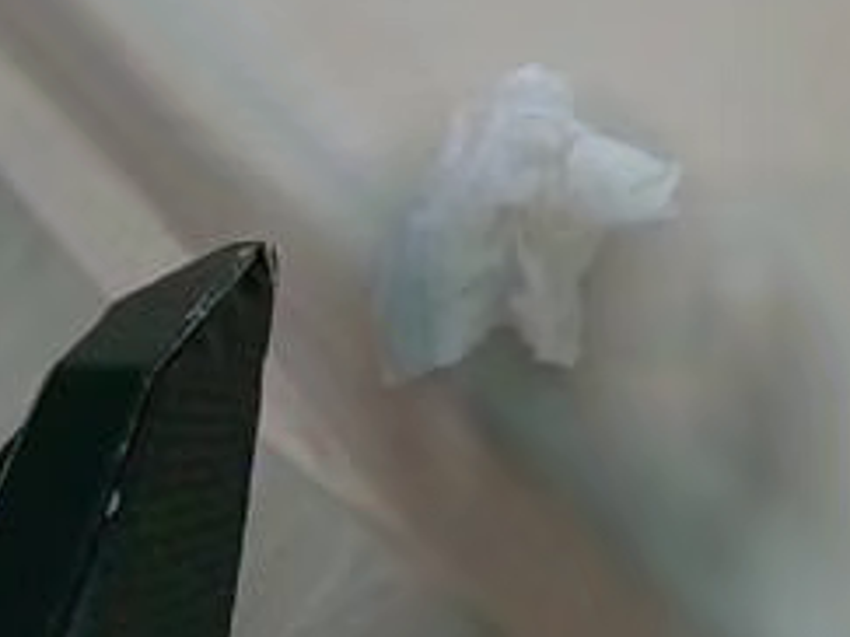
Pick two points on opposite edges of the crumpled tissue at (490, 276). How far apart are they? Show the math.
True span: about 6.5 cm
Edges: (429, 372), (588, 125)
Apparent span = sqrt((588 - 429)^2 + (372 - 125)^2) = 294 px
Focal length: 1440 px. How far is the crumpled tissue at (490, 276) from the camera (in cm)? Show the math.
Distance from the camera = focal length * true span / apparent span = 1440 * 6.5 / 294 = 31.8 cm
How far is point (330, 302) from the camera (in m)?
0.358
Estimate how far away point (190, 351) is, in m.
0.091
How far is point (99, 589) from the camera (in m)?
0.074
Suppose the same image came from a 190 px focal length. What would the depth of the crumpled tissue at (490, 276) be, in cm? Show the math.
Distance from the camera = focal length * true span / apparent span = 190 * 6.5 / 294 = 4.2 cm
